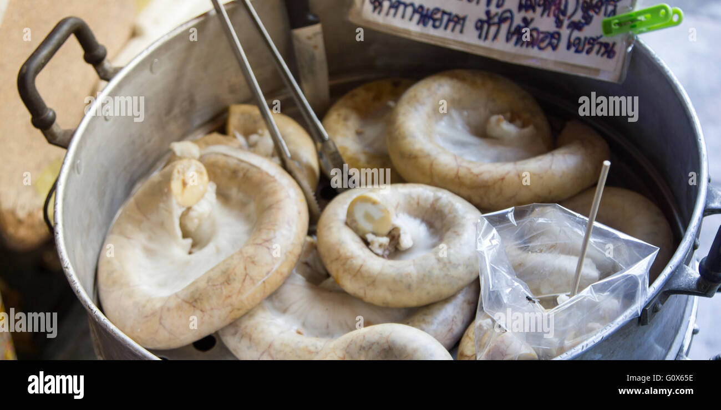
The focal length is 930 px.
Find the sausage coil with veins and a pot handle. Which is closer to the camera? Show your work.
Sausage coil with veins: at (489, 143), depth: about 66.9 cm
Pot handle: at (40, 62), depth: about 59.1 cm
Comparison: 59.1 < 66.9
Closer: pot handle
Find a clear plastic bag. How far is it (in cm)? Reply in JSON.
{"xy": [548, 275], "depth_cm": 55.6}
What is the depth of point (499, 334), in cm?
51.7
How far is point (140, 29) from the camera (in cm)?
88.5
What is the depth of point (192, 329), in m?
0.553
